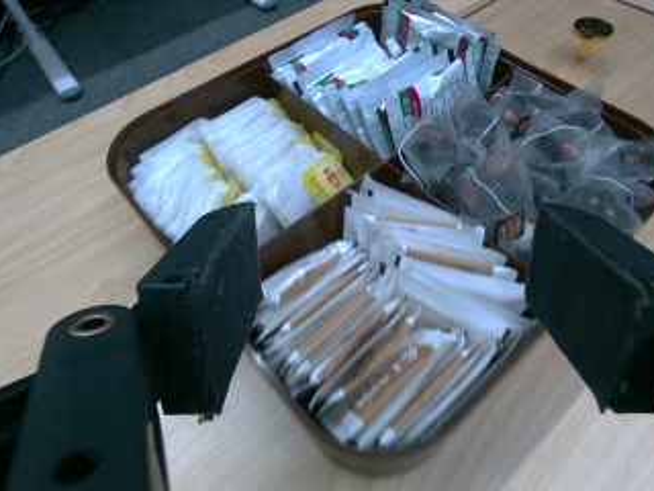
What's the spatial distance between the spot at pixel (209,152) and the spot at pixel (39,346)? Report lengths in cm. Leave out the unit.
15.4
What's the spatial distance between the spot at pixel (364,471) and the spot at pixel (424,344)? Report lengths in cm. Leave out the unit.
6.8
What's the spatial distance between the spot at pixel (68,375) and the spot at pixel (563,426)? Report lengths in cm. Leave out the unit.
23.1
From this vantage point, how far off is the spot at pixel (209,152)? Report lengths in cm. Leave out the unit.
30.6
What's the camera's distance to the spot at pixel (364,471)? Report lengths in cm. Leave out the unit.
20.8
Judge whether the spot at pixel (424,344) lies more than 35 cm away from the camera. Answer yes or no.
No.
